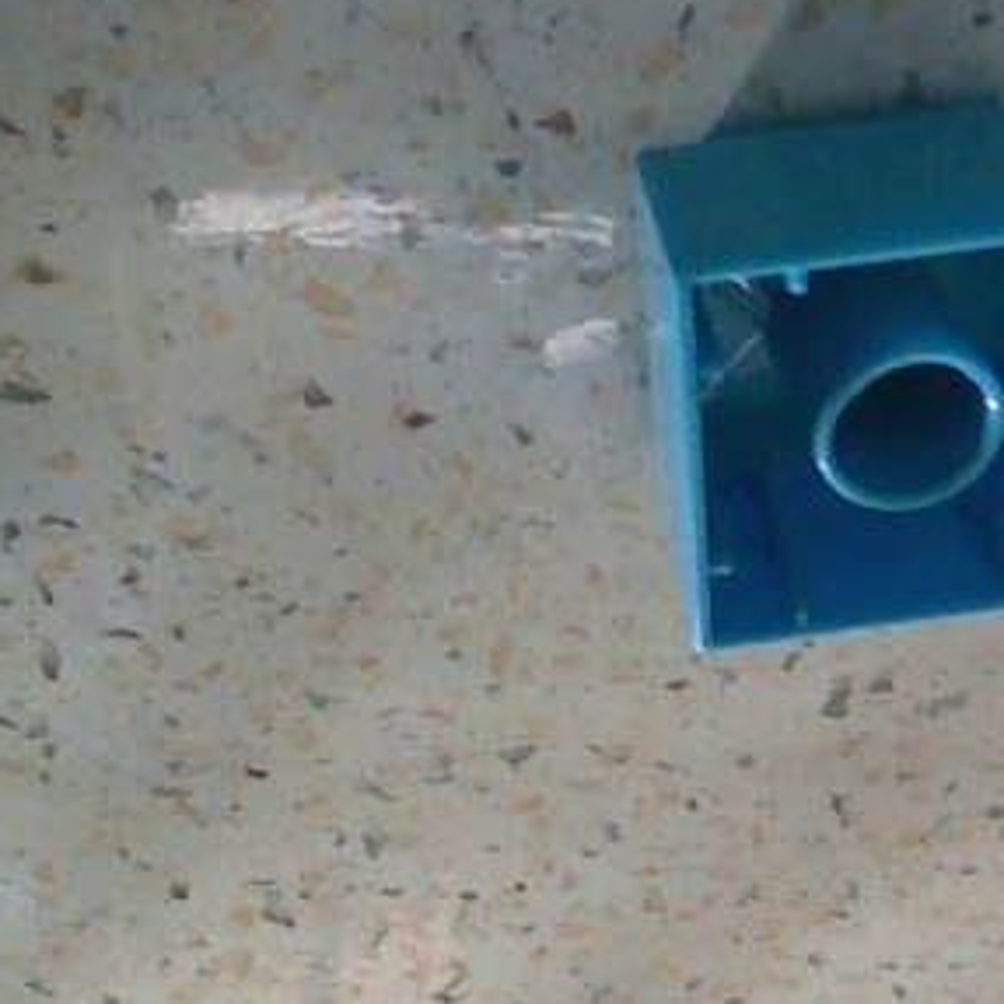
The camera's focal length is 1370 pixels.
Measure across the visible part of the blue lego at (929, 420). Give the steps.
Real span ≈ 3.6 cm
Opposite edges: (892, 115), (953, 615)
Apparent span = √((953 - 892)² + (615 - 115)²) = 504 px
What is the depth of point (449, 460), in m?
0.115
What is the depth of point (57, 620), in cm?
12.0
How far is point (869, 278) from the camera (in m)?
0.091
